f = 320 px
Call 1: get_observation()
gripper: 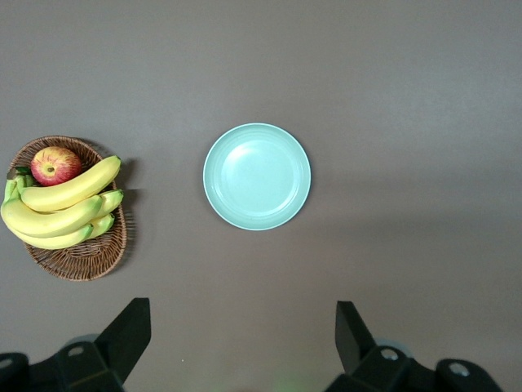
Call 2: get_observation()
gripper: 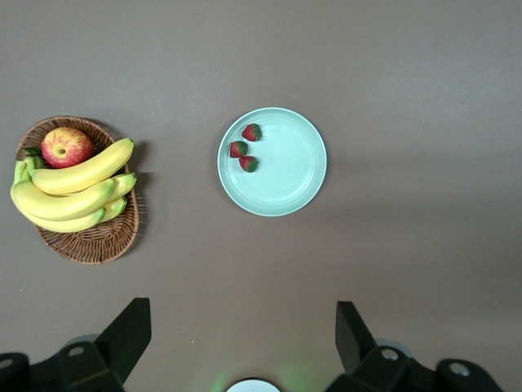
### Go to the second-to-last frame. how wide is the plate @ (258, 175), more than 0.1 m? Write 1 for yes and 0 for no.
1

